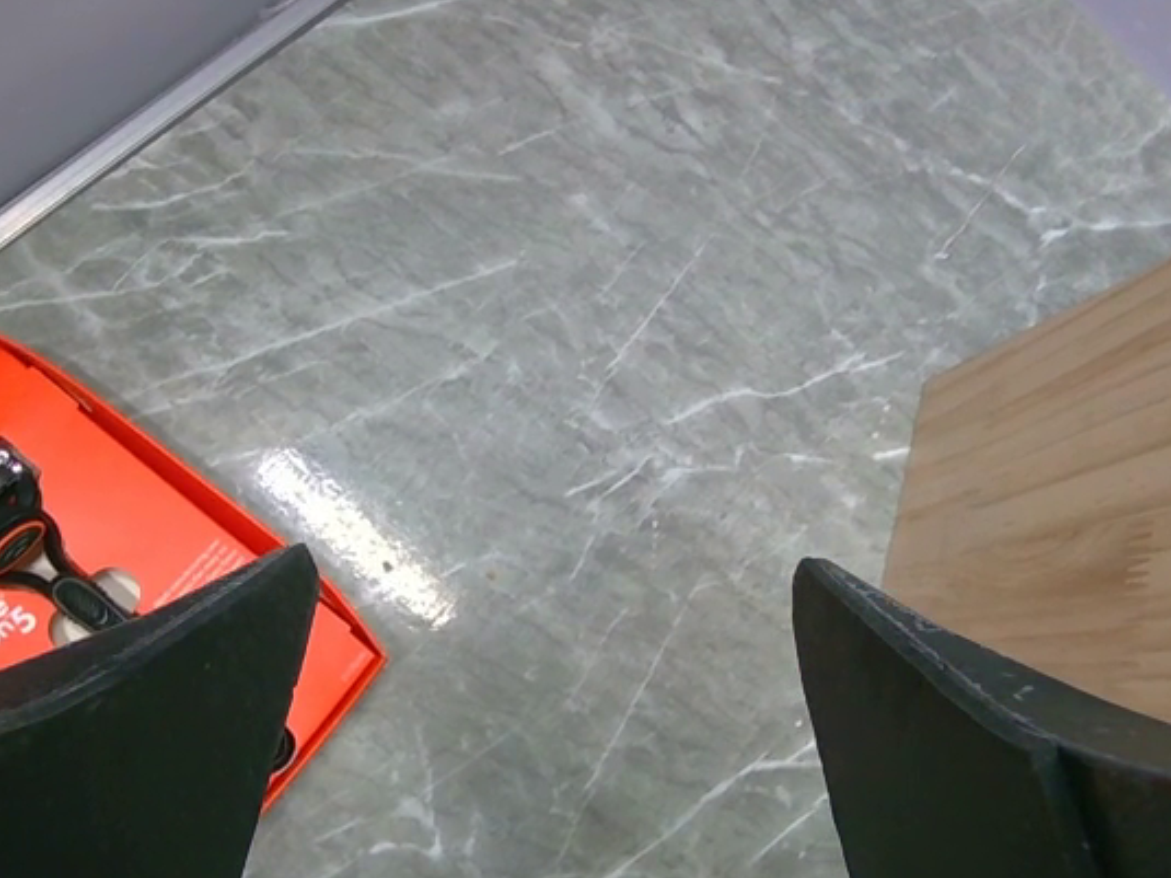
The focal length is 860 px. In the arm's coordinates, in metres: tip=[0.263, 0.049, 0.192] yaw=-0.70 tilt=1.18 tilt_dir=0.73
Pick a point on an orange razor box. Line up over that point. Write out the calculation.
Orange razor box: pixel (40, 535)
Spot straight below the gripper: (409, 647)
Gap right in the picture ≈ -0.123 m
Gap up in the picture ≈ 0.030 m
Picture right, in the arm's axes = (cos(yaw), sin(yaw)) = (cos(-0.70), sin(-0.70)) = (0.765, -0.644)
Picture up, in the arm's axes = (-sin(yaw), cos(yaw)) = (0.644, 0.765)
Move = gap right × picture right + gap up × picture up = -0.123 × (0.765, -0.644) + 0.030 × (0.644, 0.765) = (-0.075, 0.102) m
Target = tip + move = (0.263, 0.049) + (-0.075, 0.102) = (0.188, 0.151) m
Length of the move = √((-0.075)² + 0.102²) = 0.127 m
Already lined up (within 0.02 m)? 0.127 ≥ 0.02, so no
